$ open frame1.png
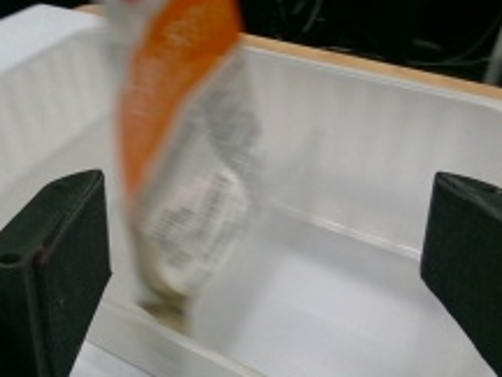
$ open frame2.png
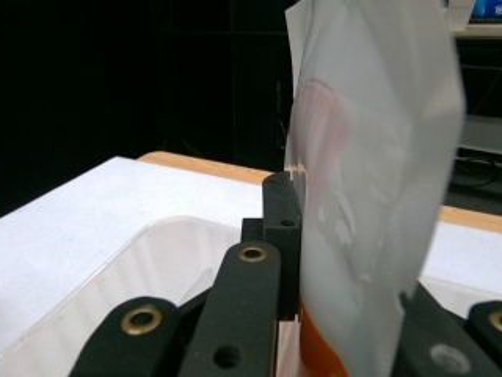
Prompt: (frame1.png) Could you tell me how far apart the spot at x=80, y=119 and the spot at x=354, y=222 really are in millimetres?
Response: 165 millimetres

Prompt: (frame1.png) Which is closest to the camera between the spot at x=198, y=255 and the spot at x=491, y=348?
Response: the spot at x=491, y=348

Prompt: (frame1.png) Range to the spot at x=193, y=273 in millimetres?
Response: 182 millimetres

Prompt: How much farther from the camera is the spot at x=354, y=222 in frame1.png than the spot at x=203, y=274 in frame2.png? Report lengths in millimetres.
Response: 48 millimetres

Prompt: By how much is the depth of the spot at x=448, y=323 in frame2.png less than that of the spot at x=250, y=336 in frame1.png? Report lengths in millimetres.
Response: 178 millimetres

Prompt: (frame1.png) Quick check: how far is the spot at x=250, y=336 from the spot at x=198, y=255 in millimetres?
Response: 68 millimetres

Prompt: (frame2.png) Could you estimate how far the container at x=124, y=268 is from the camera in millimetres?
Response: 206 millimetres

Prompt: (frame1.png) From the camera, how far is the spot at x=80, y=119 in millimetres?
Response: 286 millimetres

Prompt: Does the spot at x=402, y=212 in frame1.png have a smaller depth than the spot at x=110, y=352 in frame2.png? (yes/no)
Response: no

